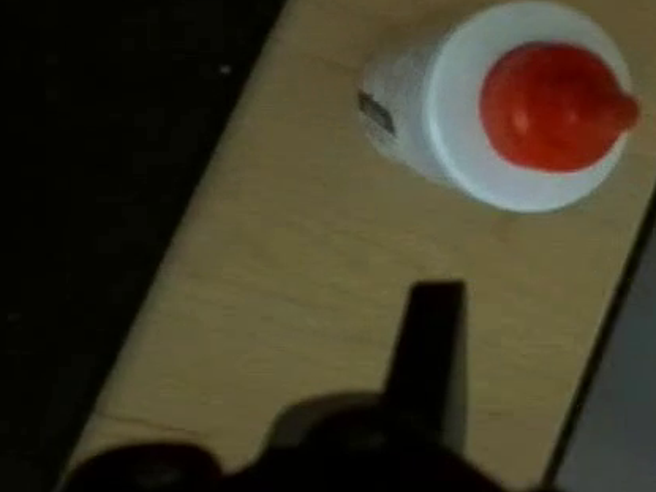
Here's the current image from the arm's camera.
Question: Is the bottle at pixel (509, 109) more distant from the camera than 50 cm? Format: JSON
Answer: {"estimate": false}

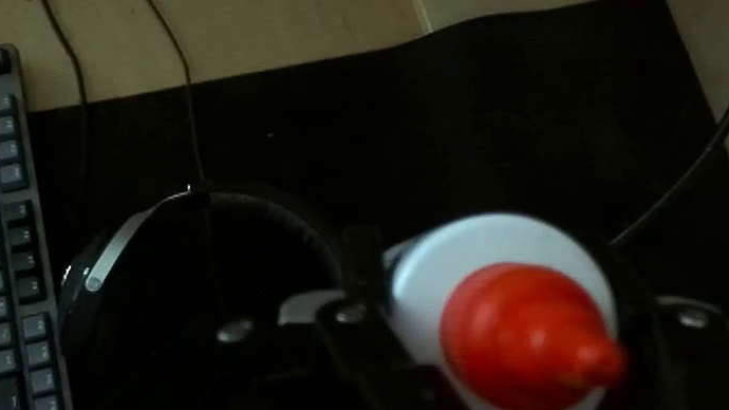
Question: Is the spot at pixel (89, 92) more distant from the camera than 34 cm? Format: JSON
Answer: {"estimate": true}

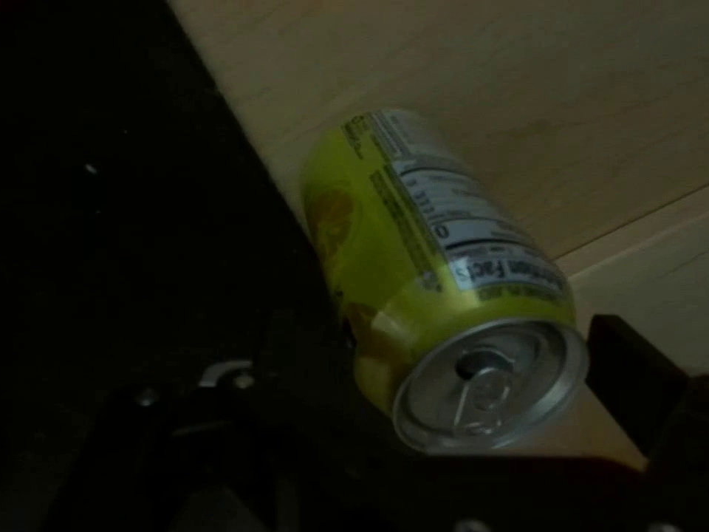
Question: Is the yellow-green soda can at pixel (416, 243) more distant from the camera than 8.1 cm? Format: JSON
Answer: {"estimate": true}

